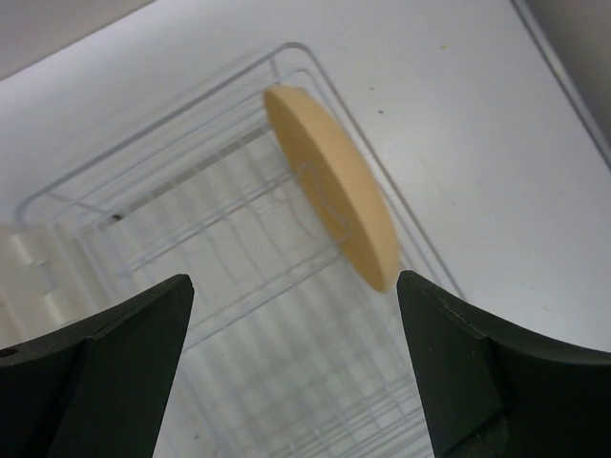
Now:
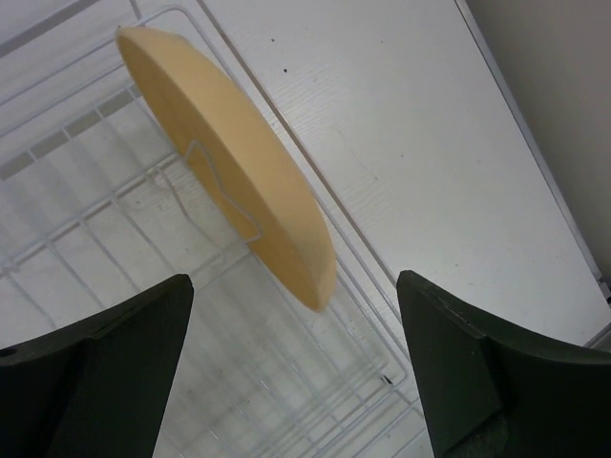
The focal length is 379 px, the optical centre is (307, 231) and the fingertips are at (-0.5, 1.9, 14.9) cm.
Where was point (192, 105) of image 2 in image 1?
[307, 132]
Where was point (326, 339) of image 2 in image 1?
[399, 338]
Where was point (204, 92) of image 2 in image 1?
[315, 124]
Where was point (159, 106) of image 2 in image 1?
[283, 136]
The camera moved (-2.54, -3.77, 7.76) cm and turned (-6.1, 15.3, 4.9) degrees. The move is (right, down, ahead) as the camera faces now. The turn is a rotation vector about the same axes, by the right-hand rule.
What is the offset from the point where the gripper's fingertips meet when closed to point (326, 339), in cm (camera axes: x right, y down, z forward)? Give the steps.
Same point in image 1: (399, 338)
Lens distortion: small
Without the rotation = (399, 338) rotated by (6.1, -15.3, -4.9) degrees = (302, 289)
Disparity in y = 289 - 339 = -50 px
Pixels from centre = 289 - 231 = 58 px
Depth = (focal length * move down - pixels from centre * move ahead) / disparity = (379 * (-3.77) - 58 * 7.76) / (-50) = (-1428.83 - 450.08) / (-50) = -1878.91 / (-50) = 37.6 cm
Right of the camera = (x - centre x) * depth / focal length = (326 - 307) * 37.6 / 379 = 1.9 cm
Down from the camera = (y - centre y) * depth / focal length = (339 - 231) * 37.6 / 379 = 10.7 cm
From the fingertips = (right, down, depth) - fingertips = (1.9, 10.7, 37.6) - (-0.5, 1.9, 14.9) = (2.4, 8.8, 22.7) cm
Between the fingers? no
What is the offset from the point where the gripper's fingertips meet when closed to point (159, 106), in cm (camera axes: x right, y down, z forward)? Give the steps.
Same point in image 1: (283, 136)
Lens distortion: small
Without the rotation = (283, 136) rotated by (6.1, -15.3, -4.9) degrees = (163, 92)
Disparity in y = 92 - 106 = -14 px
Pixels from centre = 92 - 231 = -139 px
Depth = (focal length * move down - pixels from centre * move ahead) / disparity = (379 * (-3.77) - (-139) * 7.76) / (-14) = (-1428.83 - (-1078.64)) / (-14) = -350.19 / (-14) = 25.0 cm
Right of the camera: about -9.8 cm
Down from the camera: about -8.4 cm
From the fingertips = (right, down, depth) - fingertips = (-9.8, -8.4, 25.0) - (-0.5, 1.9, 14.9) = (-9.3, -10.3, 10.1) cm
Between the fingers? no
